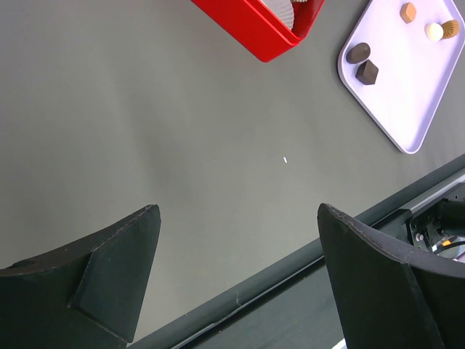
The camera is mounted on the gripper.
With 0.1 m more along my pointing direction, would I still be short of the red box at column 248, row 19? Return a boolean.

true

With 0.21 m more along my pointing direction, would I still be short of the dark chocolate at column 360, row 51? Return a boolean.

true

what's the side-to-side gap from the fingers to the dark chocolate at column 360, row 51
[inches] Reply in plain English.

The lateral offset of the dark chocolate at column 360, row 51 from the gripper fingertips is 6.6 in right.

